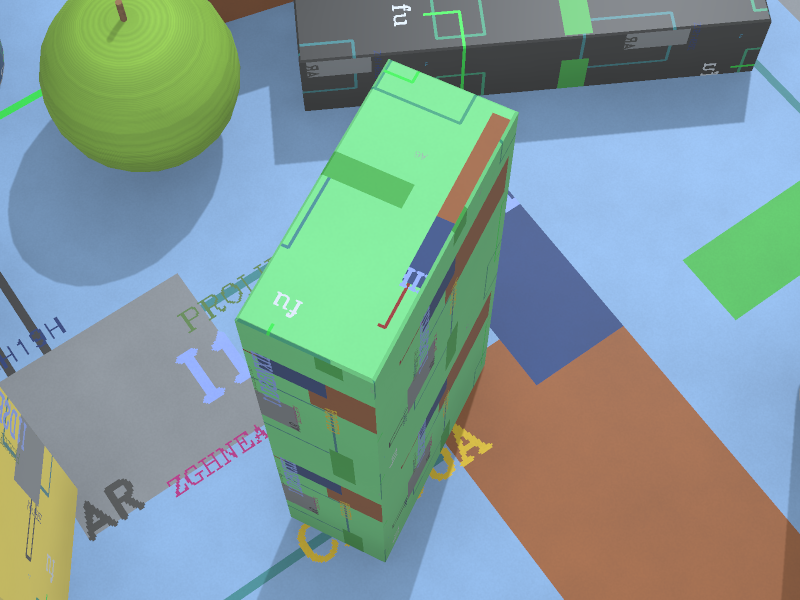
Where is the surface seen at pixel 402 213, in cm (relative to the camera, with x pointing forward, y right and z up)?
(34.5, 0.1, 2.2)

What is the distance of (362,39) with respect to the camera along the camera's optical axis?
21.15 inches

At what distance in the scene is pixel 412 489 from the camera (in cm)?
47.4

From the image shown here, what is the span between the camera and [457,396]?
1.584 ft

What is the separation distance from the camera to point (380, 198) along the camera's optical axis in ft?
1.138

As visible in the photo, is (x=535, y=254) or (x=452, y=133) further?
(x=535, y=254)

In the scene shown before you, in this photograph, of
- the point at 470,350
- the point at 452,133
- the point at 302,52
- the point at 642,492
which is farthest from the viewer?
the point at 302,52

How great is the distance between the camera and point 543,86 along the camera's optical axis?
56.7 cm

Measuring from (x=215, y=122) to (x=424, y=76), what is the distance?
0.581ft

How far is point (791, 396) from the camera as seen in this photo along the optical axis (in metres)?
0.513

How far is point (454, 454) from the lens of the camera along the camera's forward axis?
19.87 inches

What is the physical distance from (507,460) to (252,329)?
0.193 metres

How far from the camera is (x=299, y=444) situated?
0.404 m

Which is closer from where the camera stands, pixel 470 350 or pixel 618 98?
pixel 470 350

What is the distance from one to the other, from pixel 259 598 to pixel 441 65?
21.7 centimetres

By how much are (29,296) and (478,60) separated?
19.8 centimetres

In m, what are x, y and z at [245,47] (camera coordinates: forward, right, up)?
(0.579, -0.065, 0.106)
